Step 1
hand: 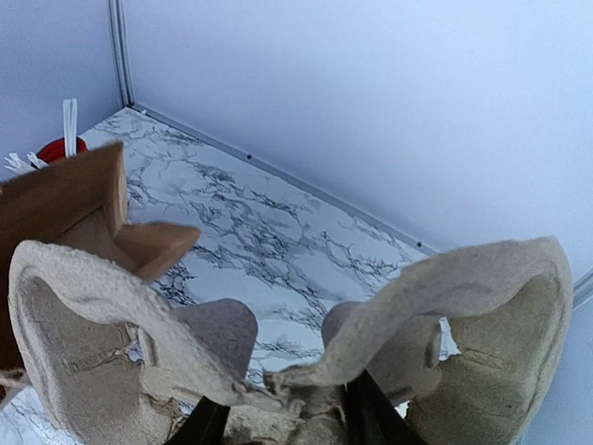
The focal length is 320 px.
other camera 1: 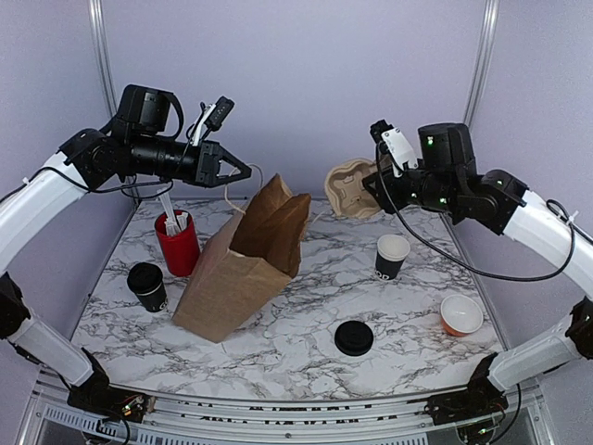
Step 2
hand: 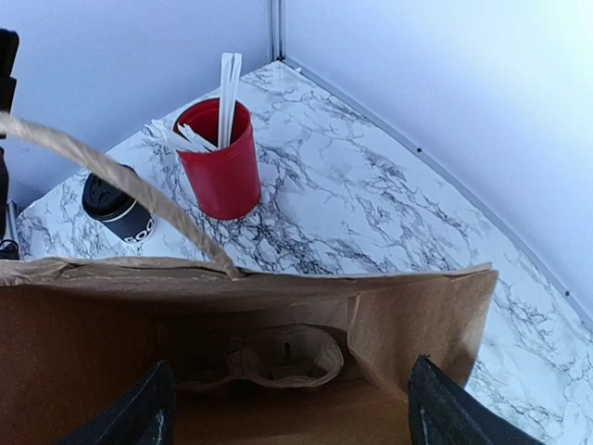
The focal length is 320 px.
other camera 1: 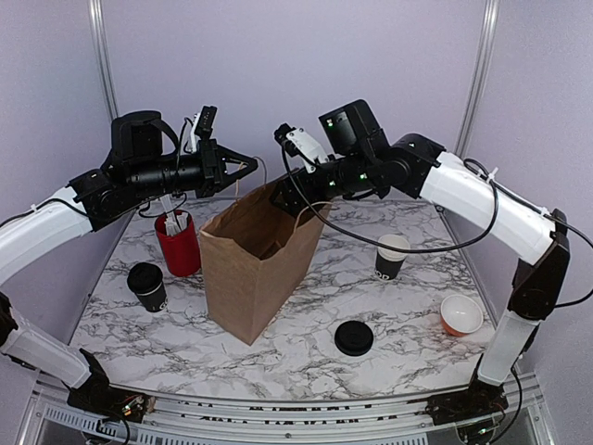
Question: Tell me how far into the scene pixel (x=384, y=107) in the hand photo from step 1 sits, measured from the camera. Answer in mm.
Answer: Approx. 484 mm

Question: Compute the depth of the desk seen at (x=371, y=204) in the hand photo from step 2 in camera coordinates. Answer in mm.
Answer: Approx. 507 mm

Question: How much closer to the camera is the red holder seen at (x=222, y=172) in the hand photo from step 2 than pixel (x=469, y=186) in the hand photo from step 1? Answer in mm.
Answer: 90 mm

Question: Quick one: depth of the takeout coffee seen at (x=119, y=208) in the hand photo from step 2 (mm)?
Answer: Approx. 375 mm

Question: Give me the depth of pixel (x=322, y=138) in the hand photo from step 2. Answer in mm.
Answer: Approx. 582 mm

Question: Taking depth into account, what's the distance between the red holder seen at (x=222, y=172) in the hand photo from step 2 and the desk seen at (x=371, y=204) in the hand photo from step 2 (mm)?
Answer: Approx. 246 mm

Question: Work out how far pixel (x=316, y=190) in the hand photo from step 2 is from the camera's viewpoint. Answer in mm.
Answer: Approx. 520 mm

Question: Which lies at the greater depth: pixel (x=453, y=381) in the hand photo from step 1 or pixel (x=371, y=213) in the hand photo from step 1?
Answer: Pixel (x=371, y=213) in the hand photo from step 1

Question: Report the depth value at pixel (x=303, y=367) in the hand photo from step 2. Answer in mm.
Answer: Approx. 358 mm

